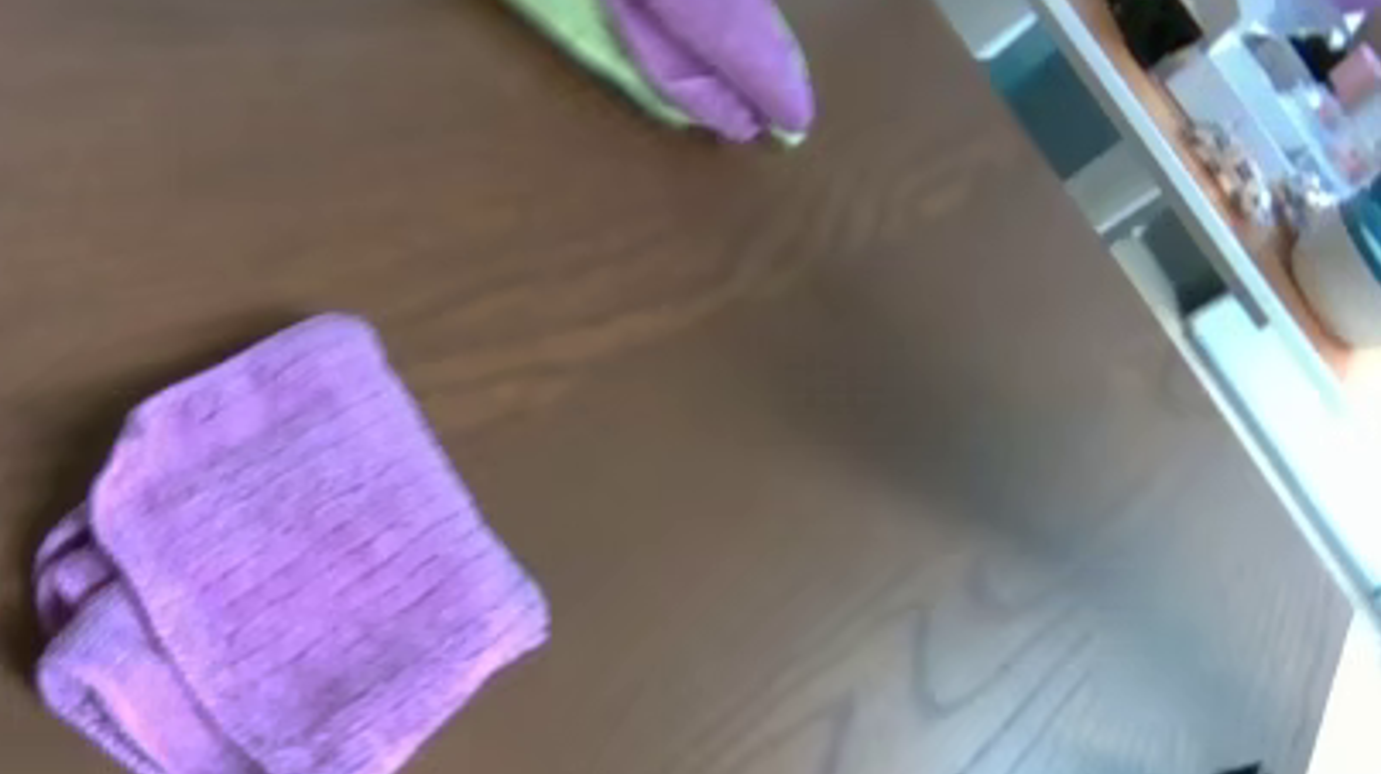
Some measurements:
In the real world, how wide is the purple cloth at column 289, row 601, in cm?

13.2 centimetres

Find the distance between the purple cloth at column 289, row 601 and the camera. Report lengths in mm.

310 millimetres

